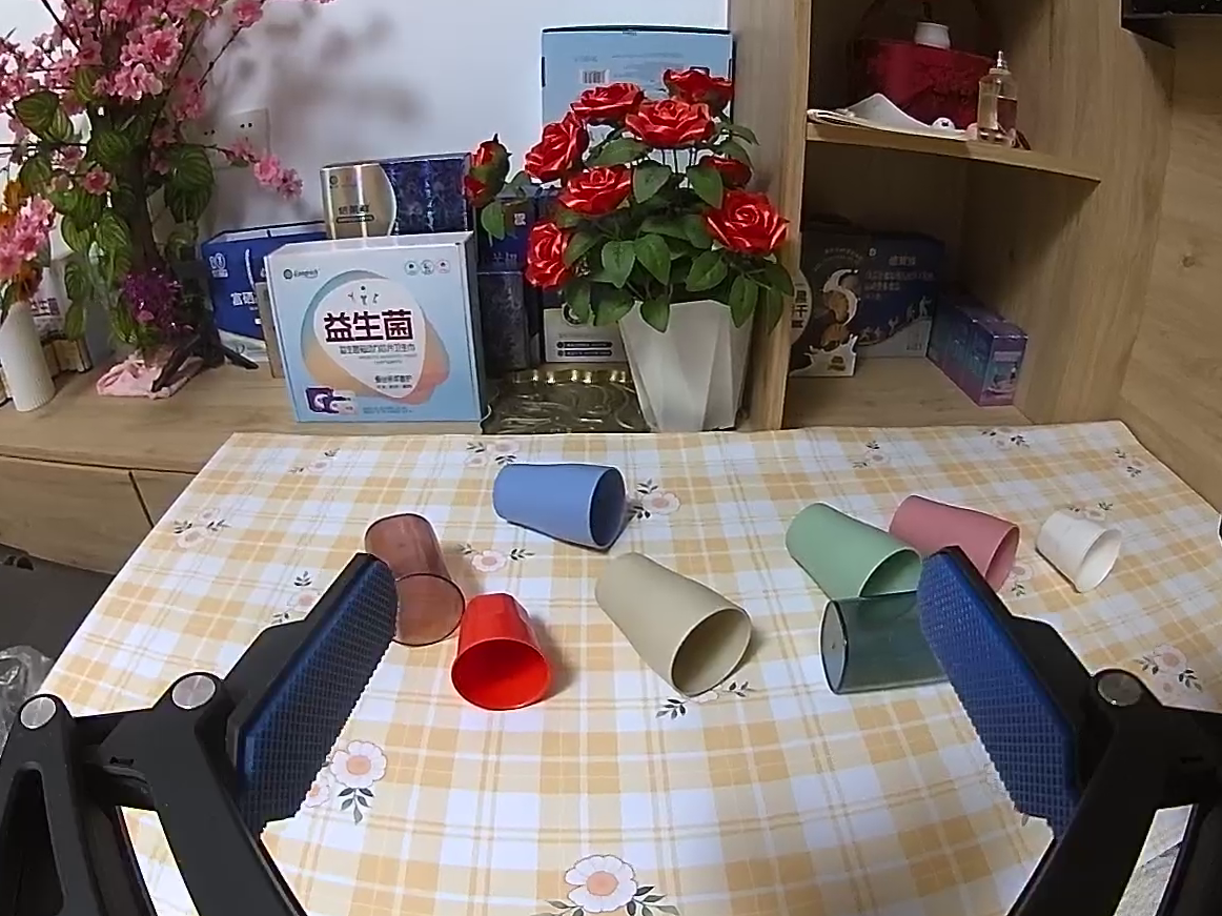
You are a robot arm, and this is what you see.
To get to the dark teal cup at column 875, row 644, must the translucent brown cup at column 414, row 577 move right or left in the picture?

Right

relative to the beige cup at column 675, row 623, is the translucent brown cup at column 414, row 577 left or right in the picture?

Left

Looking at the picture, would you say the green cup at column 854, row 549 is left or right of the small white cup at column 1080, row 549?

Left

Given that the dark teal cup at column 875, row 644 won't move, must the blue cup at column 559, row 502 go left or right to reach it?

Right

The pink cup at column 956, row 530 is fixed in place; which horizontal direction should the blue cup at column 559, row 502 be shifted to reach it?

Right

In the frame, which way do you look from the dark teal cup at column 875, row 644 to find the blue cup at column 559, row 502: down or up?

Up

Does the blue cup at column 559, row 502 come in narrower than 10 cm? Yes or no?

Yes

